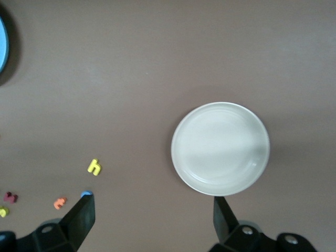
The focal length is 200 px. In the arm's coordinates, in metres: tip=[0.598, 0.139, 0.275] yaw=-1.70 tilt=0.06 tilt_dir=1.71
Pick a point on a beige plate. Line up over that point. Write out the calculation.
Beige plate: at (220, 148)
Going straight down, the gripper lands at: (170, 137)
Offset right in the image ≈ 0.106 m
Offset up in the image ≈ -0.025 m
Image right, in the arm's axes = (cos(yaw), sin(yaw)) = (cos(-1.70), sin(-1.70)) = (-0.129, -0.992)
Image up, in the arm's axes = (-sin(yaw), cos(yaw)) = (0.992, -0.129)
Move = offset right × image right + offset up × image up = 0.106 × (-0.129, -0.992) + (-0.025) × (0.992, -0.129) = (-0.038, -0.102) m
Target = tip + move = (0.598, 0.139) + (-0.038, -0.102) = (0.560, 0.037) m
Distance to move = √((-0.038)² + (-0.102)²) = 0.109 m
Lined up before the move (within 0.02 m)? 0.109 ≥ 0.02, so no
